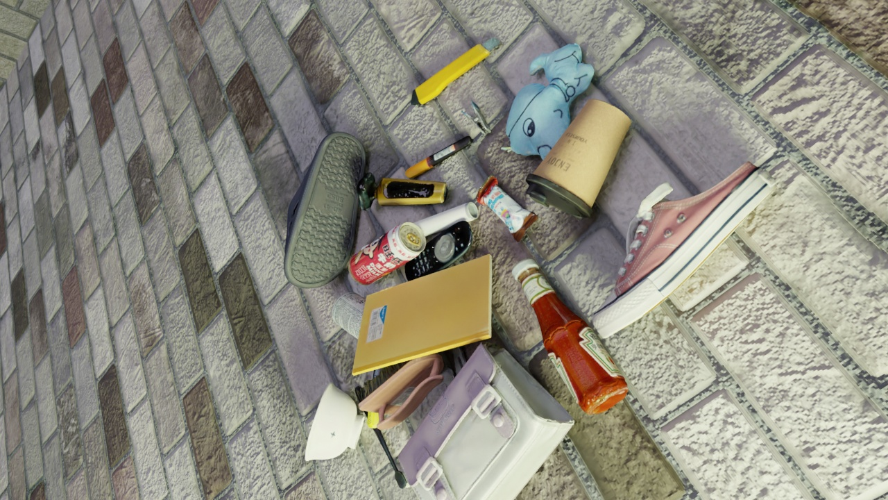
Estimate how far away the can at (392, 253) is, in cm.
96.0
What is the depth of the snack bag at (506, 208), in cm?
87.3
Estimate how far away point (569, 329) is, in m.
0.739
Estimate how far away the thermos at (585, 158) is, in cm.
78.4
